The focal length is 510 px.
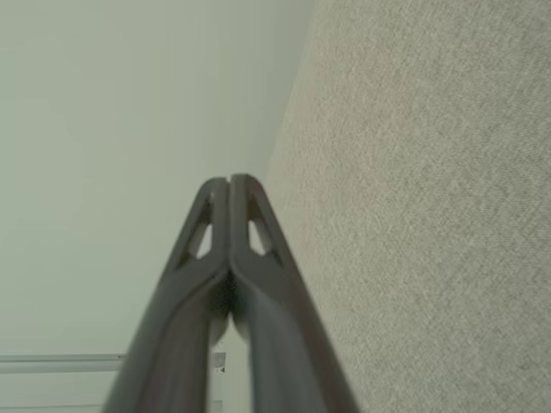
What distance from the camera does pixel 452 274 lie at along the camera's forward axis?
0.726ft

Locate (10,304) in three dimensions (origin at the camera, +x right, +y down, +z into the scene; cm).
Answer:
(-57.2, 21.6, 106.7)

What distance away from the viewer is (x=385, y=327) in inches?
10.63

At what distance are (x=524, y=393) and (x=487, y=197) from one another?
0.068m

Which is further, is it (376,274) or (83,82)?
(83,82)

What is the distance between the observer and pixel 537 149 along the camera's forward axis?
180mm

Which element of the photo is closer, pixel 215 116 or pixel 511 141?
pixel 511 141

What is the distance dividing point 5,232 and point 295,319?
0.994 m

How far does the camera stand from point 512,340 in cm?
19.2

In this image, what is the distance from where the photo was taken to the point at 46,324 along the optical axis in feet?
3.716

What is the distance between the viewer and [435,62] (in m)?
0.232

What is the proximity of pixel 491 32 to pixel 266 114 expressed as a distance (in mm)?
652

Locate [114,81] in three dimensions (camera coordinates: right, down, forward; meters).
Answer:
(-0.246, -0.190, 0.747)

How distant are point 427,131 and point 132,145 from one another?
2.220ft

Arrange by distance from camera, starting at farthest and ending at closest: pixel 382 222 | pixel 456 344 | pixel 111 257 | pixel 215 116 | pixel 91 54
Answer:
1. pixel 111 257
2. pixel 215 116
3. pixel 91 54
4. pixel 382 222
5. pixel 456 344

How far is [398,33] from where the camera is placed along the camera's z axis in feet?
0.861

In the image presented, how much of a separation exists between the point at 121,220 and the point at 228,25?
439 millimetres

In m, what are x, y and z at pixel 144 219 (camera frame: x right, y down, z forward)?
(-0.251, 0.028, 0.964)

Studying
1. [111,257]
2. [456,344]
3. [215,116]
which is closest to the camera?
[456,344]

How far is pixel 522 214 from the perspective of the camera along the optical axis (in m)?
0.187

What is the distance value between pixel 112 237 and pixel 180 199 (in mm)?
168

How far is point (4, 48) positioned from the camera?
67.6 centimetres

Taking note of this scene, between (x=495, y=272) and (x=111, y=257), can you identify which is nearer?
(x=495, y=272)
